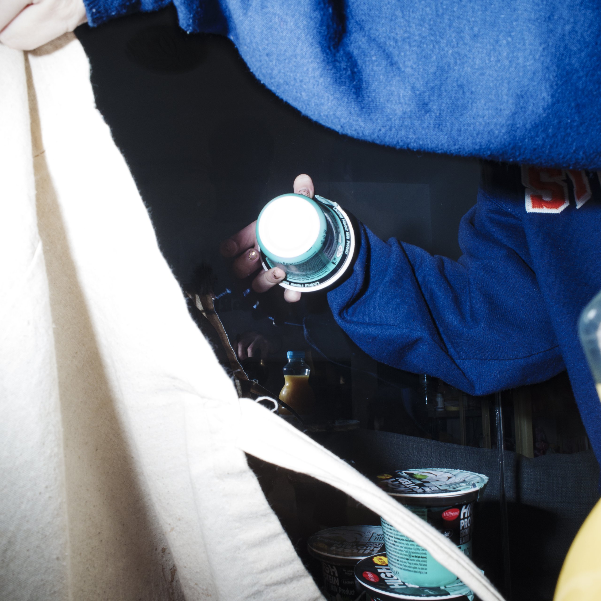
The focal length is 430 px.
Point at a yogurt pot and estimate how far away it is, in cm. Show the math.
Position in the image: (437, 511)
Opposite edges: (411, 583), (446, 469)
Size in pixels = sqrt((446 - 411)^2 + (583 - 469)^2) = 119 px
Actual size ≈ 9.9 cm
Depth = focal length * actual size / size in pixels = 430 * 9.9 / 119 = 35.8 cm
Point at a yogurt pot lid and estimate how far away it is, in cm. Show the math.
Position in the image: (432, 483)
Opposite edges: (375, 482), (485, 483)
Size in pixels = sqrt((485 - 375)^2 + (483 - 482)^2) = 110 px
Actual size ≈ 9.6 cm
Depth = focal length * actual size / size in pixels = 430 * 9.6 / 110 = 37.5 cm
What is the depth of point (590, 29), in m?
0.212
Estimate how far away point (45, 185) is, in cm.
24.6
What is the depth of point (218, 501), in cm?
25.4
